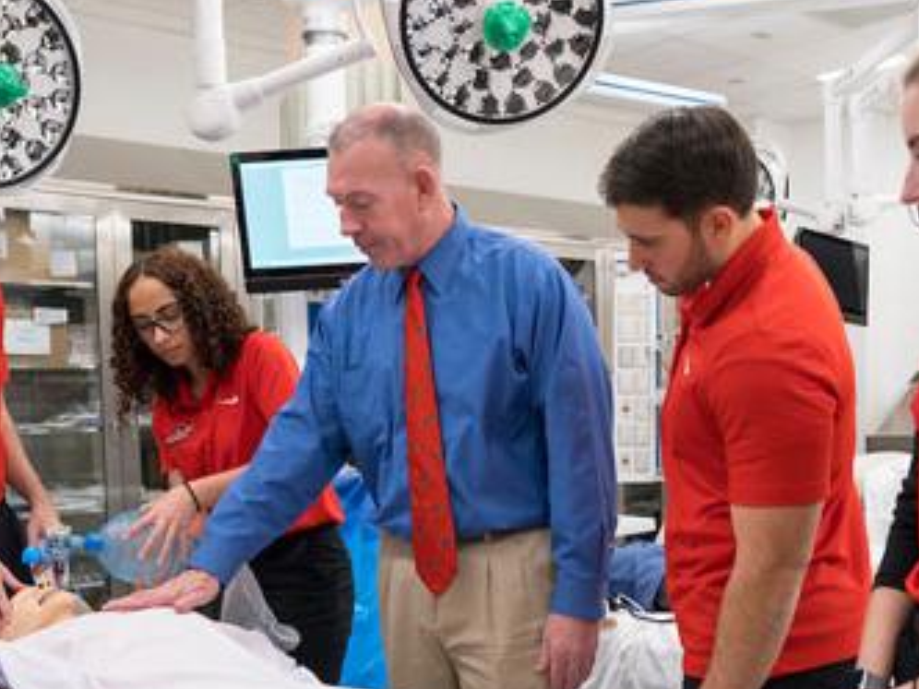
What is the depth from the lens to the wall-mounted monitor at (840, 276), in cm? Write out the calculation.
Opposite edges: (804, 227), (865, 325)
Physical span parallel to the image plane ≈ 44.4 cm
Apparent span = √((865 - 804)² + (325 - 227)²) = 115 px
Focal length ≈ 1160 px
Depth = focal length × physical span / apparent span = 1160 × 44.4 / 115 = 447.9 cm
